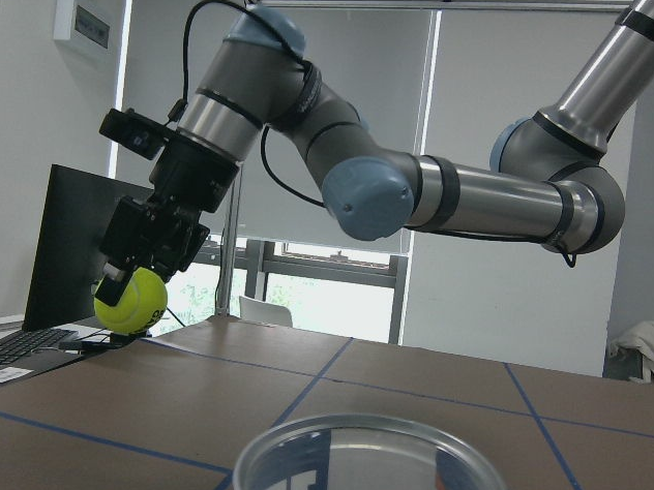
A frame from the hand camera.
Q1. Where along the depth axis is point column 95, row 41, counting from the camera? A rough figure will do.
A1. 2.45 m

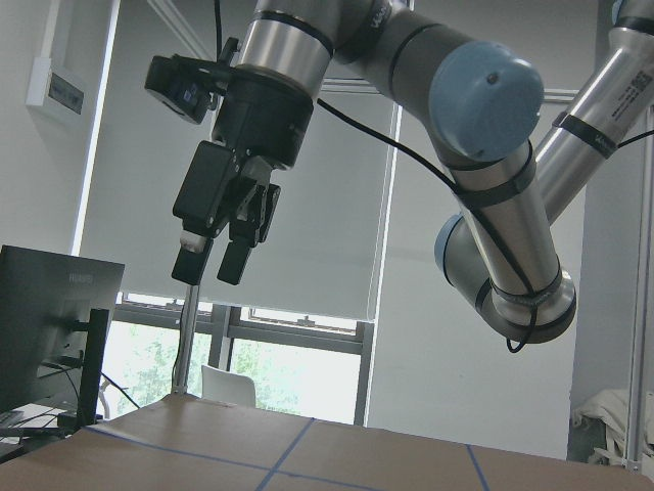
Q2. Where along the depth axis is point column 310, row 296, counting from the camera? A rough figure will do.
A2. 2.53 m

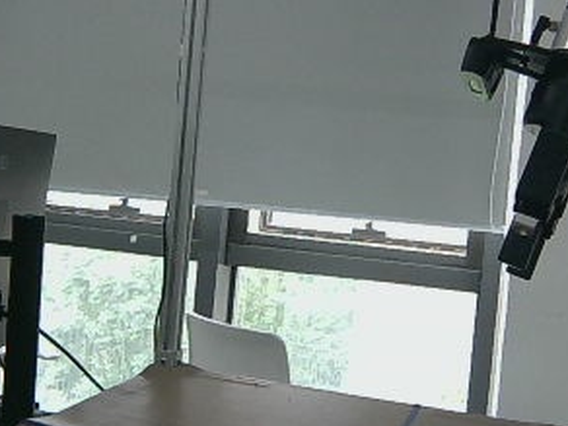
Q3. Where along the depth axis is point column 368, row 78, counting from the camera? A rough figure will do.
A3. 2.53 m

